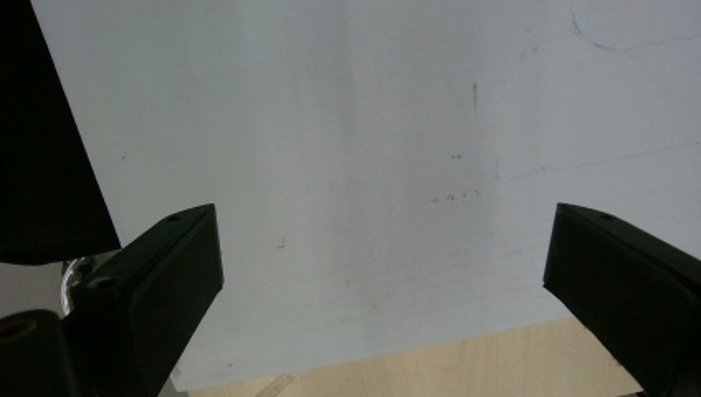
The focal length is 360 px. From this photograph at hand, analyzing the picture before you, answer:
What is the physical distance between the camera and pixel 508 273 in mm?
267

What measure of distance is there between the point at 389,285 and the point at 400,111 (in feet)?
0.40

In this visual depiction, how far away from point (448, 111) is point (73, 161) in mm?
282

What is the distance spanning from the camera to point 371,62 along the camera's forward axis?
0.21 m

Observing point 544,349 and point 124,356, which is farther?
point 544,349

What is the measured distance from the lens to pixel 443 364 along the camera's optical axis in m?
0.31

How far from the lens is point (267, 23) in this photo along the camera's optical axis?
0.20 meters

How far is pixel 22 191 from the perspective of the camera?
0.984 ft

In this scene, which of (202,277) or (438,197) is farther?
(438,197)

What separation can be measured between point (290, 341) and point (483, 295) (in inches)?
5.82

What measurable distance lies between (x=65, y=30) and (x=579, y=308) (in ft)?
0.86

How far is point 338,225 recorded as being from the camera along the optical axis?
241 mm

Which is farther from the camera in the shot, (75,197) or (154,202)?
(75,197)

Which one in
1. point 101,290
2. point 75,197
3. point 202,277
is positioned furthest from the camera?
point 75,197

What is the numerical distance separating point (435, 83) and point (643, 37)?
0.14 metres

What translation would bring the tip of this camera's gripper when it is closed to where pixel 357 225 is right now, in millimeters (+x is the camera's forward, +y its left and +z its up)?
(130, 3, -12)

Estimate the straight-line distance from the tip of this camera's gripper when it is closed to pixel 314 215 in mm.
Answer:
129

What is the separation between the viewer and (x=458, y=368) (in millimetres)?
309

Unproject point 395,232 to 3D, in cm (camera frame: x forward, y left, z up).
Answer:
(24.7, -3.2, -2.4)

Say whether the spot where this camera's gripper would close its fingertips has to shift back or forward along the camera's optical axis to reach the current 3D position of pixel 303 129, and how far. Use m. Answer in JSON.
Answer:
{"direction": "forward", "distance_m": 0.108}

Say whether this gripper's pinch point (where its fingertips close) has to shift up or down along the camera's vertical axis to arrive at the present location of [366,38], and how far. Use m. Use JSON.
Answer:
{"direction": "up", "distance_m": 0.100}

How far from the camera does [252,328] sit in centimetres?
25.5

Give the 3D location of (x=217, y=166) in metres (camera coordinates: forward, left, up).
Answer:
(0.221, 0.082, 0.020)

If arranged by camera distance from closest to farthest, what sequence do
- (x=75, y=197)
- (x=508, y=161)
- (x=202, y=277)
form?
(x=202, y=277) → (x=508, y=161) → (x=75, y=197)

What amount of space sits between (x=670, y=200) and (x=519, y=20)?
181 millimetres

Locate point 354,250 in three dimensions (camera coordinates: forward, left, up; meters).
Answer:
(0.247, -0.003, -0.036)

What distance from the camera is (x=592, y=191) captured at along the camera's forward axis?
25.6cm
